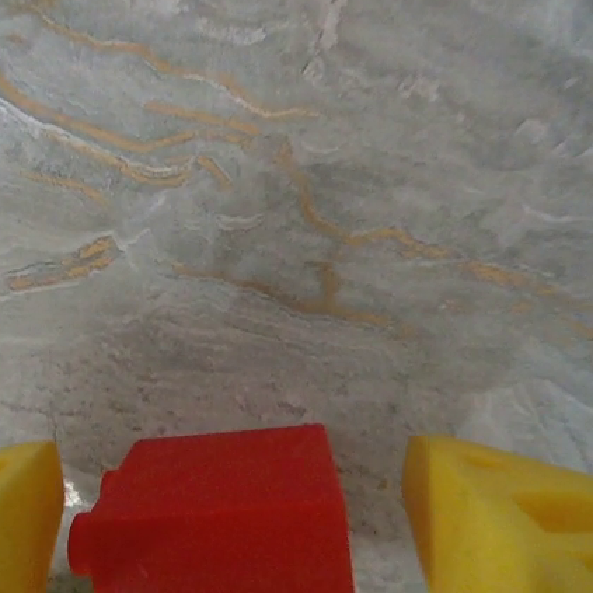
Q: lateral offset of the red brick at x=213, y=525 from the end effector's fingertips.
Answer: Left 0.3 centimetres
